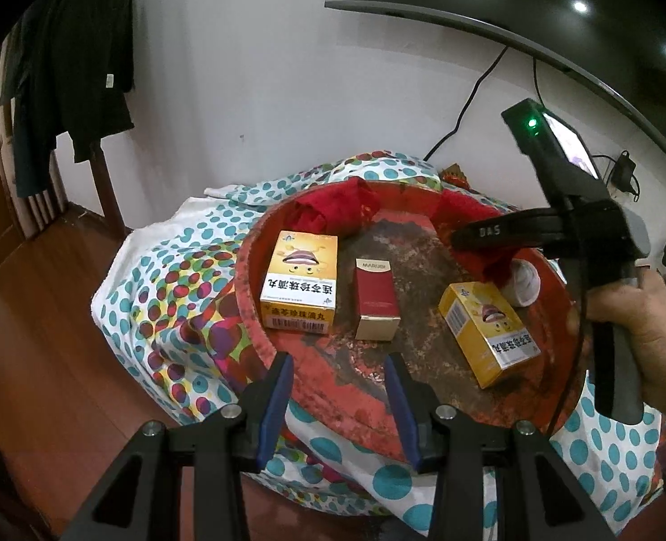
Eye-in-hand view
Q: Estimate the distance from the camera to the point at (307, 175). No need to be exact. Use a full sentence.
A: The distance from the camera to the point at (307, 175) is 58cm.
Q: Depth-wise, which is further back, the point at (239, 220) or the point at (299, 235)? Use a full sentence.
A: Between the point at (239, 220) and the point at (299, 235), the greater distance from the camera belongs to the point at (239, 220).
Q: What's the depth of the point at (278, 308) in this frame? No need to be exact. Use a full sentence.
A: The image puts the point at (278, 308) at a depth of 18cm.
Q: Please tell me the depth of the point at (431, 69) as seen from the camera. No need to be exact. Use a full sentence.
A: From the viewpoint of this photo, the point at (431, 69) is 39cm away.
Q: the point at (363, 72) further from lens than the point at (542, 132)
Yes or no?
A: Yes.
